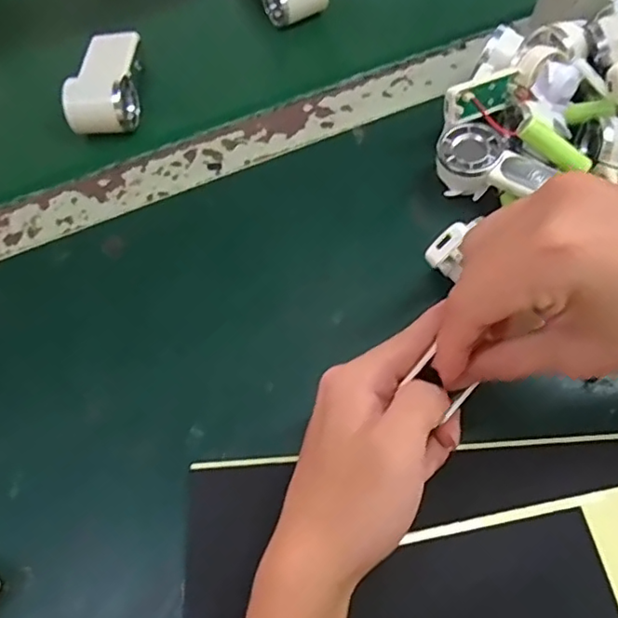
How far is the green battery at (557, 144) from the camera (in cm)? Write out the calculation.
Endpoints: (525, 120), (588, 172)
Real span ~ 5.0 cm
Span in pixels = sqrt((588 - 525)**2 + (172 - 120)**2) = 82 px
Focal length ~ 580 px
Distance from the camera = focal length * real span / span in pixels = 580 * 5.0 / 82 = 35.4 cm
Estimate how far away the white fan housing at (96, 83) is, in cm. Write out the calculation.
Endpoints: (100, 34), (100, 134)
Real span ~ 7.6 cm
Span in pixels = 134 - 34 = 100 px
Distance from the camera = focal length * real span / span in pixels = 580 * 7.6 / 100 = 44.1 cm
